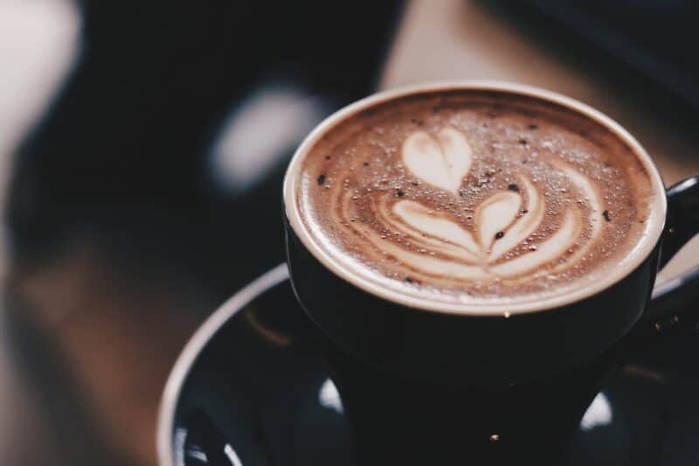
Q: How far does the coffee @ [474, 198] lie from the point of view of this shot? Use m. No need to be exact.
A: 0.29 m
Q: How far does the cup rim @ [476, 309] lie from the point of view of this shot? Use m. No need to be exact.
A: 0.26 m
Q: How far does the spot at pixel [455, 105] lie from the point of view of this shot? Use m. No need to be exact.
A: 0.33 m
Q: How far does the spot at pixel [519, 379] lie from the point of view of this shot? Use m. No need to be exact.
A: 0.27 m
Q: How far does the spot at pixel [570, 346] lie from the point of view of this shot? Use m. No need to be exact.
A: 0.27 m
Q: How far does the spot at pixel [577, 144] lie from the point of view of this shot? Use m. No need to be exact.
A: 0.31 m
